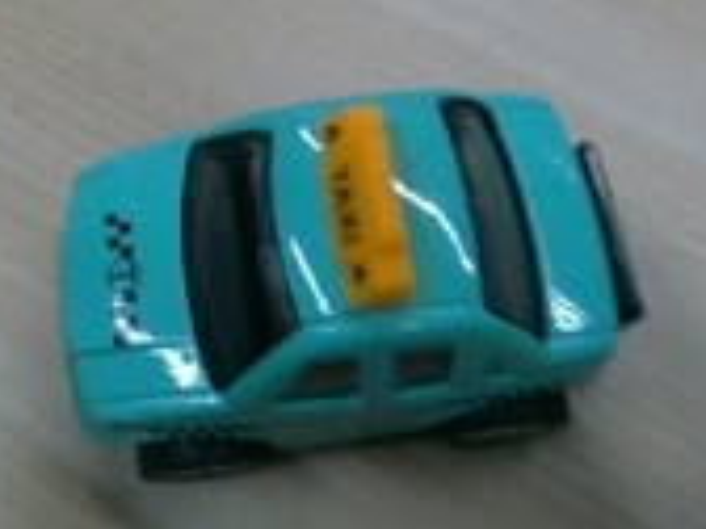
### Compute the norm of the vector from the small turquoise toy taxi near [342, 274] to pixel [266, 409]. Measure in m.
0.018 meters

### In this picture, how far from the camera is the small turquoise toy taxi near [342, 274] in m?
0.093 meters

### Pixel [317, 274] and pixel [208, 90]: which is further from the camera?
pixel [208, 90]

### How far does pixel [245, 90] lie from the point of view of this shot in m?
0.136 meters

